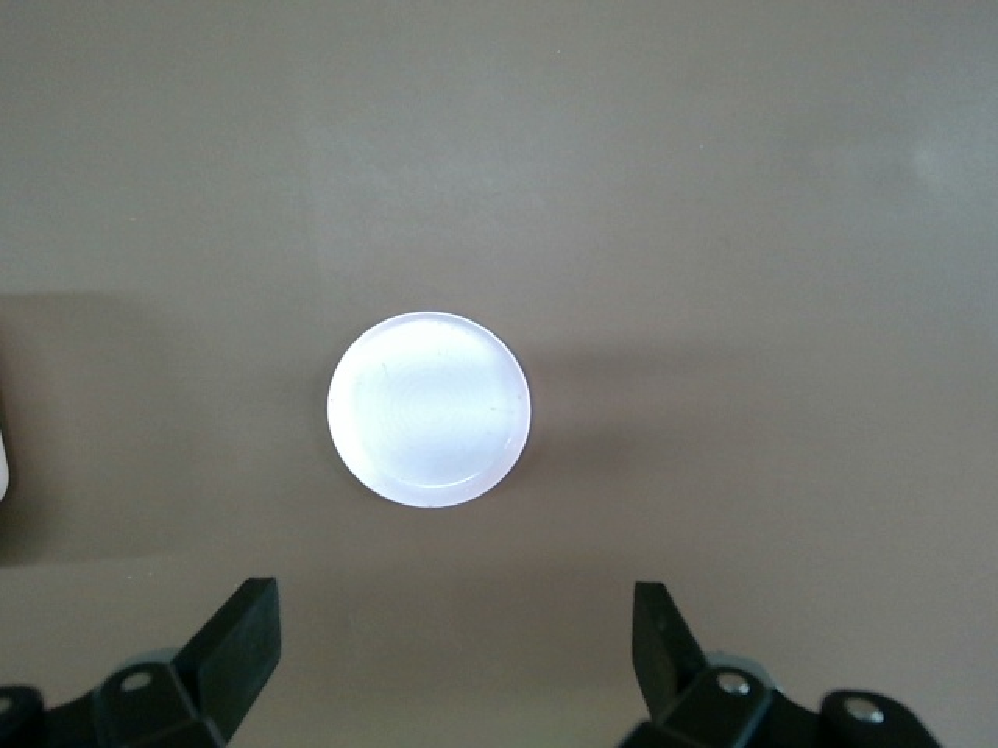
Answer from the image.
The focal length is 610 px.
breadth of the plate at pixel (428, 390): 19 centimetres.
